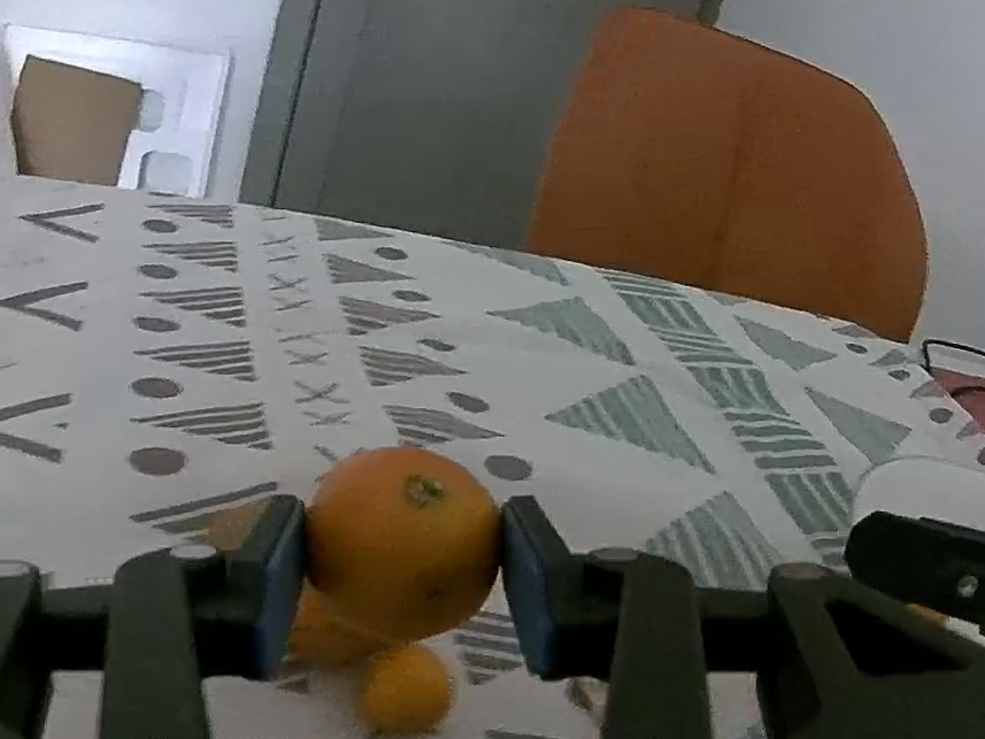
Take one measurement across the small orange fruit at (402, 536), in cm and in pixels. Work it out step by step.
Real span ≈ 3.2 cm
Edge pixels: (402, 447), (402, 641)
Span in the image = 641 - 447 = 194 px
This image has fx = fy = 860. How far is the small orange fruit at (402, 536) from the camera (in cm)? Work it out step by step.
Depth = focal length * real span / span in the image = 860 * 3.2 / 194 = 14.2 cm
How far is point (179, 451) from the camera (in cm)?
27.9
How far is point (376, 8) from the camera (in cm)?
156.3
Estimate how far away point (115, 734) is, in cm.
6.3
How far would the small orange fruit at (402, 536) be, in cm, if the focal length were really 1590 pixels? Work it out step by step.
Depth = focal length * real span / span in the image = 1590 * 3.2 / 194 = 26.2 cm
